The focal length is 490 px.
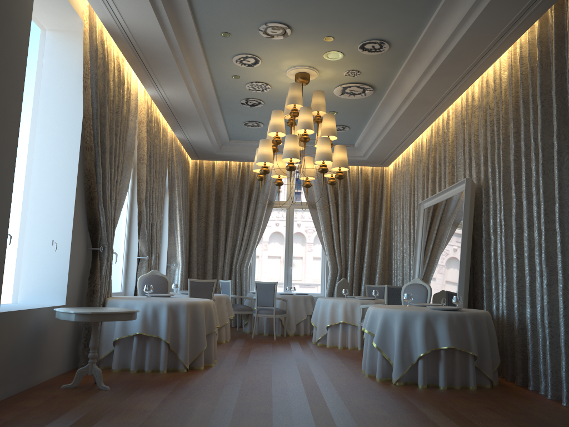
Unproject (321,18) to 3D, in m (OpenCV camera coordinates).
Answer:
(0.45, -2.39, 6.05)

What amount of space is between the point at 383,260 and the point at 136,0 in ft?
28.1

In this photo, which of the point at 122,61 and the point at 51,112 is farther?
the point at 122,61

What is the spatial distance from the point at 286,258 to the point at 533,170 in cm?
760

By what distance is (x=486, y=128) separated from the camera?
702 cm

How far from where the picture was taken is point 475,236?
709cm

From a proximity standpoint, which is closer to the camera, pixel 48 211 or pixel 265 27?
pixel 48 211

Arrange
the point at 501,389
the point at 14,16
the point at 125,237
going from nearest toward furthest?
the point at 14,16
the point at 501,389
the point at 125,237

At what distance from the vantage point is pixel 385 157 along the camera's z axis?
1147 cm

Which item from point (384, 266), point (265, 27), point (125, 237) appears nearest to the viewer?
point (265, 27)

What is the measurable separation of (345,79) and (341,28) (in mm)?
1597

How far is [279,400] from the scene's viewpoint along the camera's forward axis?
4.65m

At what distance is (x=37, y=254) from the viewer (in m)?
5.65

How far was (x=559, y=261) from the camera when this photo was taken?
4.96 metres

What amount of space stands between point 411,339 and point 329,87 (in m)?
4.41

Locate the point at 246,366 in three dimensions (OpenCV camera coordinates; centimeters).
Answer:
(-49, 199, 644)

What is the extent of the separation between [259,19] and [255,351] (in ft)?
16.0

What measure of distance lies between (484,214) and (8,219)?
580 cm

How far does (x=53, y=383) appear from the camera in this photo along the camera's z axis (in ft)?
16.5

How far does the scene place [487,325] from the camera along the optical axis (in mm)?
5793

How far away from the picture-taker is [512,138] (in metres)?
6.10

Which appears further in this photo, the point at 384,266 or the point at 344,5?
the point at 384,266

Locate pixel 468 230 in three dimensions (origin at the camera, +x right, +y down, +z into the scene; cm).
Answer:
(252, 23, 677)
